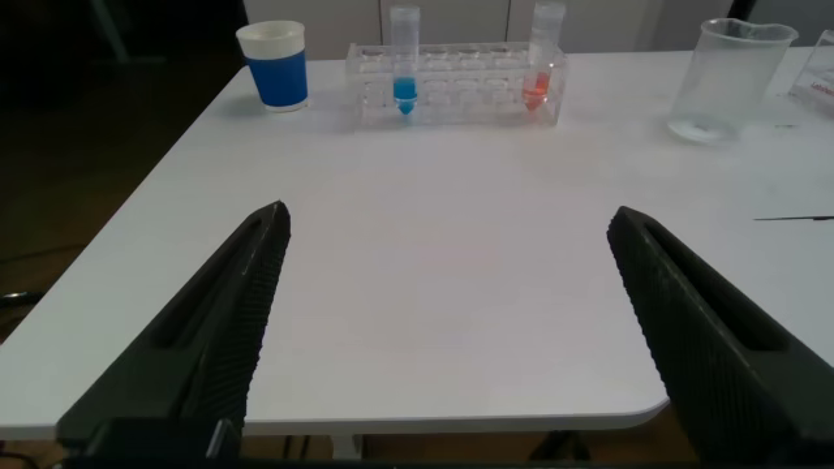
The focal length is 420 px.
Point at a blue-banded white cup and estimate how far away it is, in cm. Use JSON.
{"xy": [270, 39], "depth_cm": 46.2}
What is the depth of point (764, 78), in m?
0.408
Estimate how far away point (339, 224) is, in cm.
35.8
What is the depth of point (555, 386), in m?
0.241
